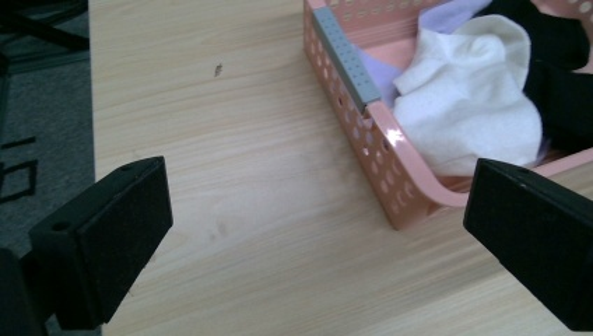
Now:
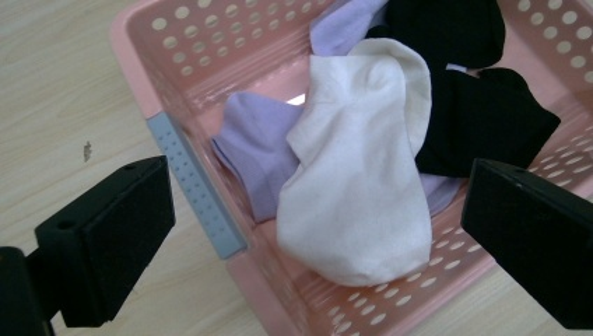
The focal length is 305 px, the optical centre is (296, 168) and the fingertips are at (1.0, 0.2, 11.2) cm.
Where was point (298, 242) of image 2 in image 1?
[412, 129]
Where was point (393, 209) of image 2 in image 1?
[504, 112]
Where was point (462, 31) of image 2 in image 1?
[551, 38]
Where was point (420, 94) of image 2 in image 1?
[517, 63]
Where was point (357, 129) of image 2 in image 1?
[461, 77]
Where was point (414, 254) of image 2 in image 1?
[522, 150]
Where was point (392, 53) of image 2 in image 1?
[494, 31]
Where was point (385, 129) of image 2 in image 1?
[489, 74]
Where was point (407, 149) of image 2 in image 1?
[513, 82]
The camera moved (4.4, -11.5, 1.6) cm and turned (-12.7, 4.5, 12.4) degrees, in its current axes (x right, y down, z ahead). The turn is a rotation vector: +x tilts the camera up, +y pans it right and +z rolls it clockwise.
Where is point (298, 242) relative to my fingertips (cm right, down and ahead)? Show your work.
In image 1: (412, 129)
Lens distortion: small
Without the rotation = (412, 129) rotated by (12.7, -4.5, -12.4) degrees = (373, 37)
Disparity in y = 37 − 242 = -205 px
Pixels from centre = 37 − 168 = -131 px
Depth = (focal length × move down − pixels from centre × move ahead) / disparity = (305 × (-11.5) − (-131) × 1.6) / (-205) = (-3507.5 − (-209.6)) / (-205) = -3297.9 / (-205) = 16.1 cm
Right of the camera = (x − centre x) × depth / focal length = (298 − 296) × 16.1 / 305 = 0.1 cm
Down from the camera = (y − centre y) × depth / focal length = (242 − 168) × 16.1 / 305 = 3.9 cm
Offset = (right, down, depth) − fingertips = (0.1, 3.9, 16.1) − (1.0, 0.2, 11.2) = (-0.9, 3.7, 4.9) cm
Is that point where the fingertips would close? no
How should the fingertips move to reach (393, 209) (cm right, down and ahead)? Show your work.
In image 1: (504, 112)
Lens distortion: small
Without the rotation = (504, 112) rotated by (12.7, -4.5, -12.4) degrees = (462, -1)
Disparity in y = -1 − 209 = -210 px
Pixels from centre = -1 − 168 = -169 px
Depth = (focal length × move down − pixels from centre × move ahead) / disparity = (305 × (-11.5) − (-169) × 1.6) / (-210) = (-3507.5 − (-270.4)) / (-210) = -3237.1 / (-210) = 15.4 cm
Right of the camera = (x − centre x) × depth / focal length = (393 − 296) × 15.4 / 305 = 4.9 cm
Down from the camera = (y − centre y) × depth / focal length = (209 − 168) × 15.4 / 305 = 2.1 cm
Offset = (right, down, depth) − fingertips = (4.9, 2.1, 15.4) − (1.0, 0.2, 11.2) = (3.9, 1.9, 4.2) cm
Is that point where the fingertips would close? no
